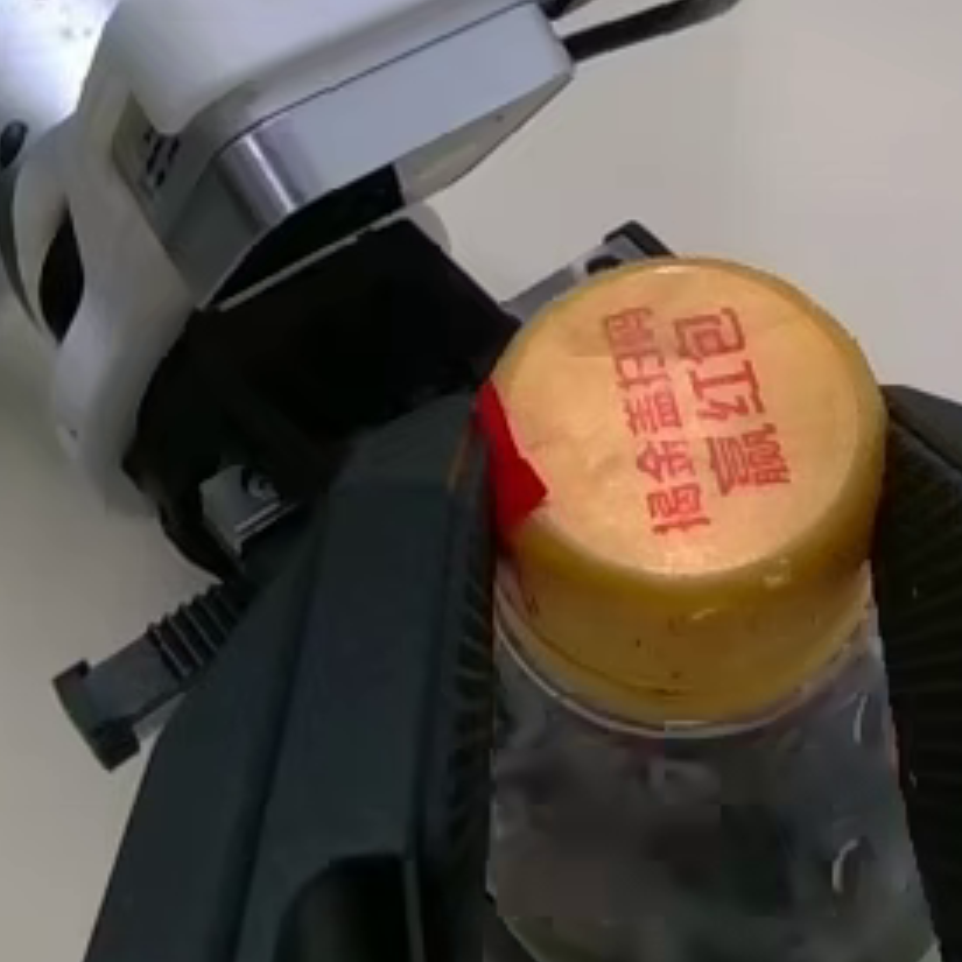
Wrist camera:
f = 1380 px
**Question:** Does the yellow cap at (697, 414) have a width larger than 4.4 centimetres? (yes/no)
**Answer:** no

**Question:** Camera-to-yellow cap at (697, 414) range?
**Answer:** 9.4 centimetres

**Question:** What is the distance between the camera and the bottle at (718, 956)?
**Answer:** 13.9 centimetres

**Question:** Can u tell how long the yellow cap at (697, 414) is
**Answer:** 3.3 centimetres

